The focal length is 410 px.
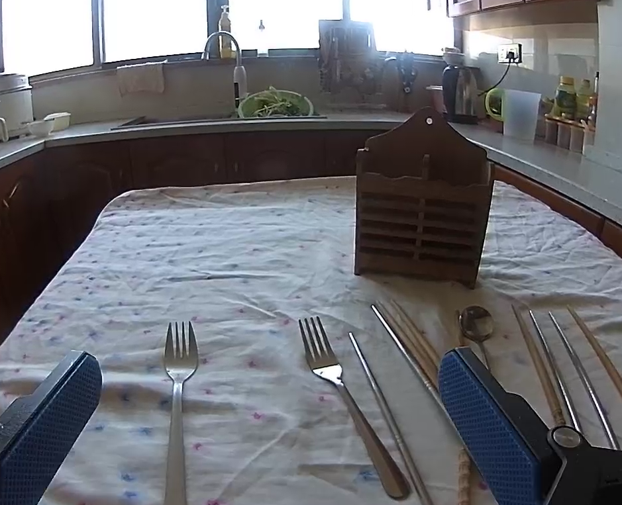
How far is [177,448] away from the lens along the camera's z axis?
23.4cm

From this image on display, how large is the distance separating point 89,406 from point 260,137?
1.370 meters

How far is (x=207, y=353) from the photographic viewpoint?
0.328 meters

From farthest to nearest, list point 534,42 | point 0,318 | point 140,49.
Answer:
point 140,49
point 534,42
point 0,318

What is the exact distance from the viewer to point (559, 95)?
1197 millimetres

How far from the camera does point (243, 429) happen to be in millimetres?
254

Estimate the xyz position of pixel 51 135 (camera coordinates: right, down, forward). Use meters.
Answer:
(-1.049, -0.476, 1.379)

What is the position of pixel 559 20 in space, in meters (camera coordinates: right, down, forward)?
(0.955, -0.834, 1.132)

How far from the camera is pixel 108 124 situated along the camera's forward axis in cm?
157.3

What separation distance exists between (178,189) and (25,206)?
0.886 m

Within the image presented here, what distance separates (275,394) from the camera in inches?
11.32

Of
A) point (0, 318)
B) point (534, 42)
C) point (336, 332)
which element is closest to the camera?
point (336, 332)

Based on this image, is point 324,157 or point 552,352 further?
point 324,157

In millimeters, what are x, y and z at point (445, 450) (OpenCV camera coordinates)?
(92, 131, 239)

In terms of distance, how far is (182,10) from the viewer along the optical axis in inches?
70.01

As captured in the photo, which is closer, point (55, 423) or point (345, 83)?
point (55, 423)

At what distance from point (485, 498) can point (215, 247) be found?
43.1 centimetres

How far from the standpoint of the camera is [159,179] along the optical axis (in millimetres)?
1394

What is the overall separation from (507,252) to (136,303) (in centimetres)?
46.8

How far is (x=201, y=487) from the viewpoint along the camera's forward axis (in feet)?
0.684

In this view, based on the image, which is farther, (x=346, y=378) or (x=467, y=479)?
(x=346, y=378)

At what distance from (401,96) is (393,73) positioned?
112 millimetres

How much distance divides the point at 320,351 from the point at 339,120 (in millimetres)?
1195
